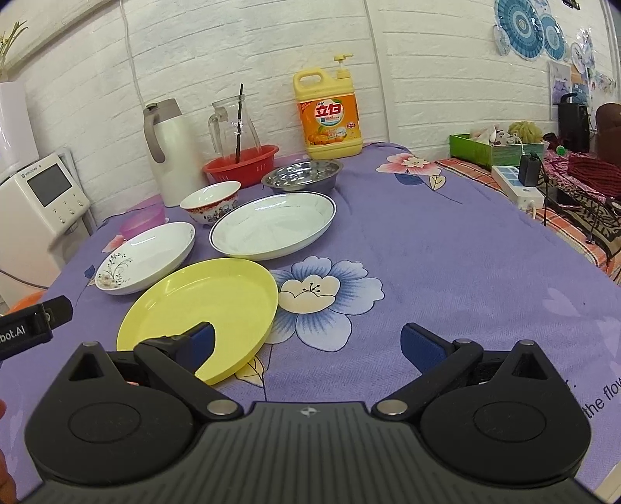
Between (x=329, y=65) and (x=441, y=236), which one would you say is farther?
(x=329, y=65)

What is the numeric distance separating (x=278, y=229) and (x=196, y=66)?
56.2 centimetres

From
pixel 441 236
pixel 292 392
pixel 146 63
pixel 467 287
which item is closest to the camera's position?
pixel 292 392

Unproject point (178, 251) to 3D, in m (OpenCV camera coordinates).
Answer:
(-0.204, -0.004, 0.414)

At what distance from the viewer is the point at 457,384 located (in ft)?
0.224

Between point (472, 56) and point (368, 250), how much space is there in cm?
87.5

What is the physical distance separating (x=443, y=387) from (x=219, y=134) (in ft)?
2.107

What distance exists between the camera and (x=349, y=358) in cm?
21.4

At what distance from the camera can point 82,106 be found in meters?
0.565

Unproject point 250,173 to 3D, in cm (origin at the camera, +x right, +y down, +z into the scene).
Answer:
(-13.2, -17.6, 60.7)

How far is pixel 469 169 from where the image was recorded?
0.705m

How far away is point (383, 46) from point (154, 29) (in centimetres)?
64.2

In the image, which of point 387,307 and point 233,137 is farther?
point 233,137

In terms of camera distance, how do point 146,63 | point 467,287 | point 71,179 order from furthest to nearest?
point 71,179, point 146,63, point 467,287

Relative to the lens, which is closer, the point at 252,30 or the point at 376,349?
the point at 376,349

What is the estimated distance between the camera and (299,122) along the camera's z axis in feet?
2.425

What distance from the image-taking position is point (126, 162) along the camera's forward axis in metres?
0.690

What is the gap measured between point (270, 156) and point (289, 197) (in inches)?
8.88

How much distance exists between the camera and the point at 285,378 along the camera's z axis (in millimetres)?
208

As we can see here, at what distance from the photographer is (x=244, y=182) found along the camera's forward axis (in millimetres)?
622

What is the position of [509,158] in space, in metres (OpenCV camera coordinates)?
(0.575, -0.275, 0.660)

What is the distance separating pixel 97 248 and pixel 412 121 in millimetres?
924

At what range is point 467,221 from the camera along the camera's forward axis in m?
0.342
